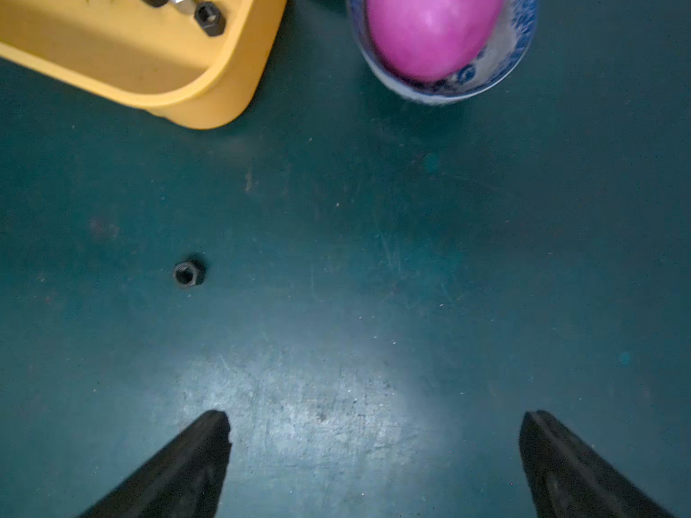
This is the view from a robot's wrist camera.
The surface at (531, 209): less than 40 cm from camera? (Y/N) Y
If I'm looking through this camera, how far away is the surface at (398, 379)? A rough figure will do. About 23 cm
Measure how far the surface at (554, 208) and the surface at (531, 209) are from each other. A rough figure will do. About 2 cm
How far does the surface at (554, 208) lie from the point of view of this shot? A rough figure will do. About 23 cm
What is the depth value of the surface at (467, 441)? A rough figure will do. About 23 cm
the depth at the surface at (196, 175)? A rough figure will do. About 24 cm
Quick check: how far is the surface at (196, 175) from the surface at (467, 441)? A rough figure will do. About 28 cm
